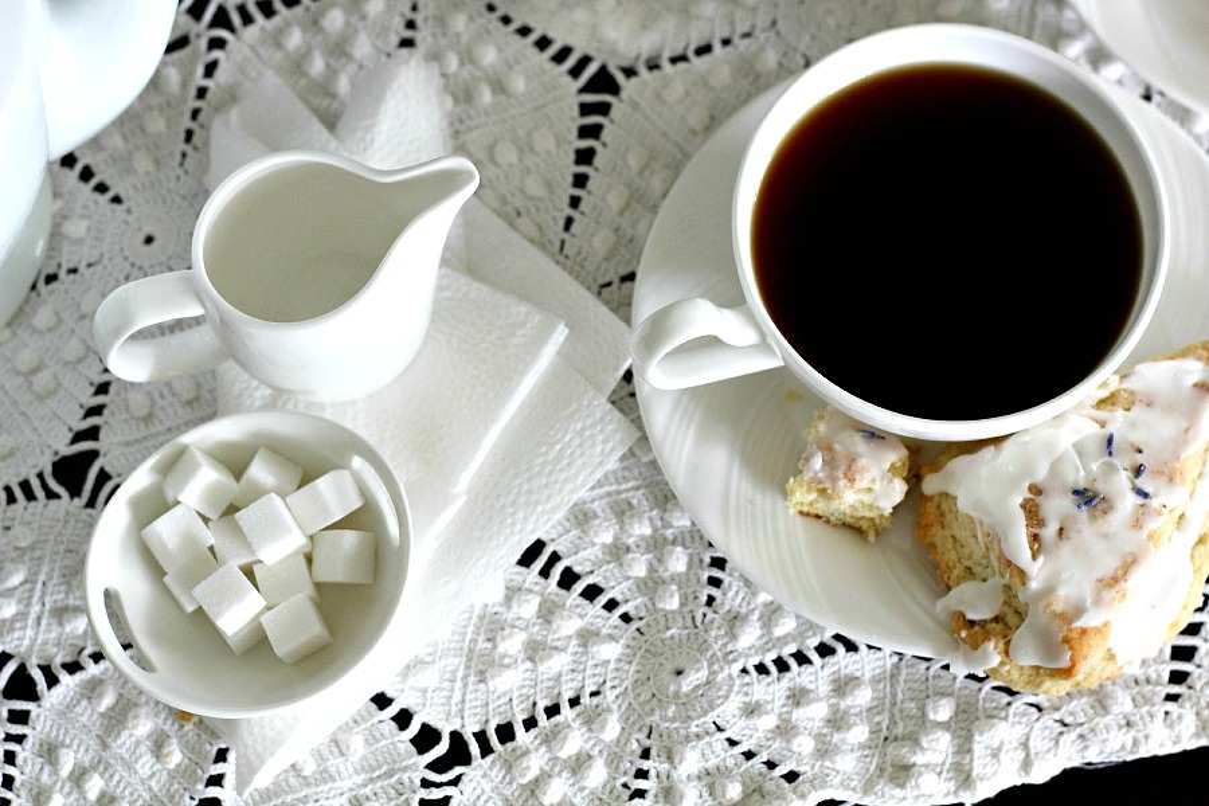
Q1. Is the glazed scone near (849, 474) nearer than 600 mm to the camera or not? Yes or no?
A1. Yes.

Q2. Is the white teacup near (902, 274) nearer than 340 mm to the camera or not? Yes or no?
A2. No.

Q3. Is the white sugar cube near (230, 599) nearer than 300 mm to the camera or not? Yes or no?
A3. No.

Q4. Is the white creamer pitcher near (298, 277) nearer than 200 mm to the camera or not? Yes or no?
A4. No.

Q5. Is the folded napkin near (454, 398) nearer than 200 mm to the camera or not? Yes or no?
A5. No.

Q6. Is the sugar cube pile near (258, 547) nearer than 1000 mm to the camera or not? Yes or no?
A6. Yes.

